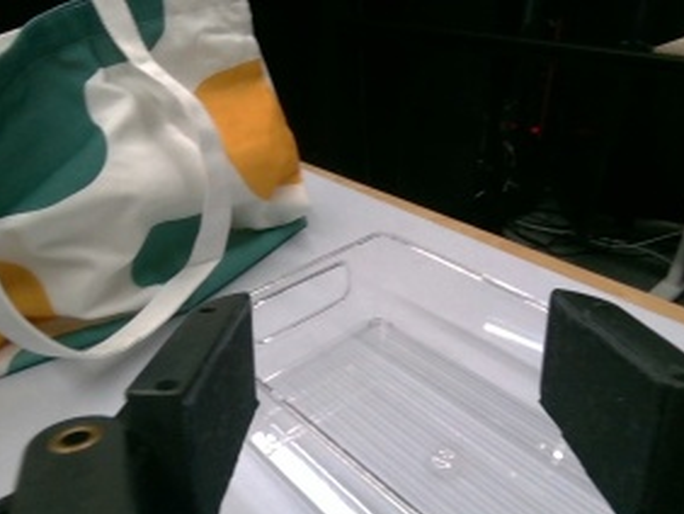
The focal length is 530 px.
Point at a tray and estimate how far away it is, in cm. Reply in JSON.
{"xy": [425, 447], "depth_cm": 32.0}
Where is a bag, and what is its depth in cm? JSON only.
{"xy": [49, 197], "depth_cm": 33.8}
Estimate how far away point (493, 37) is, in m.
1.222
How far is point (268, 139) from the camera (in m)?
0.470
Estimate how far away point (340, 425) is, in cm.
33.4
